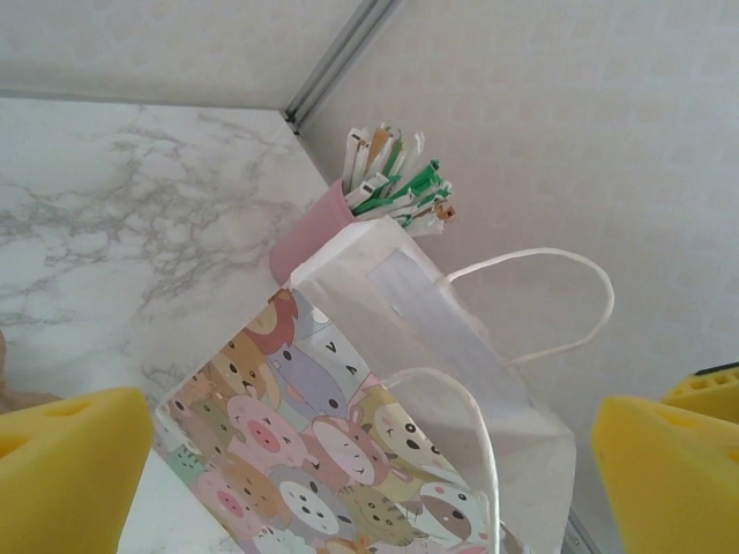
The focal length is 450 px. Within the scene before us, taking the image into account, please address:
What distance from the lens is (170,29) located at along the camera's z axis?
54.2 cm

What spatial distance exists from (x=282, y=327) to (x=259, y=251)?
0.36 meters

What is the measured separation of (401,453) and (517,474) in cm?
12.9

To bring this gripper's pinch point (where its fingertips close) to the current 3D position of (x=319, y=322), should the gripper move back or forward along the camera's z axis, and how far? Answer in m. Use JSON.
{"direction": "forward", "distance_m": 0.135}

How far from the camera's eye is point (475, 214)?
70.7cm

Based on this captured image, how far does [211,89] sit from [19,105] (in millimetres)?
262

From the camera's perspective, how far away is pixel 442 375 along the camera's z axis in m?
0.34

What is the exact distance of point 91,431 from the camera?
0.08 meters

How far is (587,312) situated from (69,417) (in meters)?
0.68

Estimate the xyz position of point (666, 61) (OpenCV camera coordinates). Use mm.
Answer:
(352, -251, 527)

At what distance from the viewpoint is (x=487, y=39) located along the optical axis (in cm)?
63.5

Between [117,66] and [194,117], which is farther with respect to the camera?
[194,117]

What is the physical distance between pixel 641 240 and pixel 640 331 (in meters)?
0.13

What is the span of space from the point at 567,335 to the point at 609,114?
0.31 meters

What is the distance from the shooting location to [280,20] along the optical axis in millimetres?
631

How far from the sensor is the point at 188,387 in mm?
318

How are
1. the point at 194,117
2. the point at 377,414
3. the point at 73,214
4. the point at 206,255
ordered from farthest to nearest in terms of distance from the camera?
the point at 194,117, the point at 206,255, the point at 73,214, the point at 377,414

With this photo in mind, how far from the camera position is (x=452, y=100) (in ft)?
2.25

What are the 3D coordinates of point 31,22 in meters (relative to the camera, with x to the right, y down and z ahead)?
(-0.334, -0.251, 0.446)

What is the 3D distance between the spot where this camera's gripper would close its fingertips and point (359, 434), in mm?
164

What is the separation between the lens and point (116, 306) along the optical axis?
434mm

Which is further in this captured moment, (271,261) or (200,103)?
(200,103)

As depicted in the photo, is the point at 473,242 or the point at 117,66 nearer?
the point at 117,66

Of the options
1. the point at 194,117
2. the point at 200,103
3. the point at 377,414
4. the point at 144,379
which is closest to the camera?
the point at 377,414

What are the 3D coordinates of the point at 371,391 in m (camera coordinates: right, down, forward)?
(0.002, 0.059, 0.230)

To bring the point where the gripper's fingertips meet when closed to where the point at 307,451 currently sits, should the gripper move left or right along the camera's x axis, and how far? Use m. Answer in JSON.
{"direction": "left", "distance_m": 0.038}

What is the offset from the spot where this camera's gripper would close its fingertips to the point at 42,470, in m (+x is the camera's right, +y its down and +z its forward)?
(-0.049, -0.001, -0.029)
